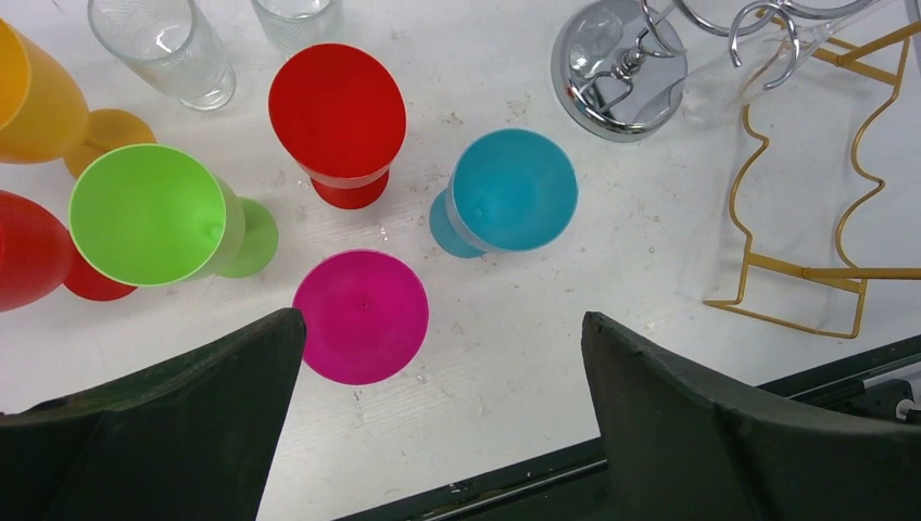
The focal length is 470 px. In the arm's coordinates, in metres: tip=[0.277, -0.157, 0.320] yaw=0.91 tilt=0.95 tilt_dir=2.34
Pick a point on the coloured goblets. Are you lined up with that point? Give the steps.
Coloured goblets: at (375, 320)
Where the gripper would land if it went straight down: (406, 305)
Offset right in the picture ~ -0.018 m
Offset up in the picture ~ -0.009 m
Picture right, in the arm's axes = (cos(yaw), sin(yaw)) = (cos(0.91), sin(0.91)) = (0.614, 0.790)
Picture up, in the arm's axes = (-sin(yaw), cos(yaw)) = (-0.790, 0.614)
Move = offset right * picture right + offset up * picture up = -0.018 * (0.614, 0.790) + (-0.009) * (-0.790, 0.614) = (-0.004, -0.020) m
Target = tip + move = (0.277, -0.157) + (-0.004, -0.020) = (0.273, -0.177) m
Length of the move = sqrt((-0.004)**2 + (-0.020)**2) = 0.02040 m
Lined up (within 0.02 m)? 0.02040 >= 0.02, so no
